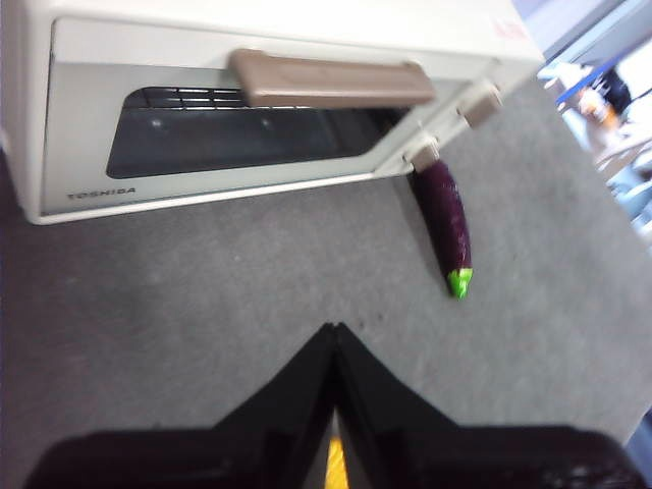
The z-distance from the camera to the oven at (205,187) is 35.2 cm.
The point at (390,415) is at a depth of 8.1 cm.
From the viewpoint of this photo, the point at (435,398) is 43.3 cm away.
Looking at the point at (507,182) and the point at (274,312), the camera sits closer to the point at (274,312).
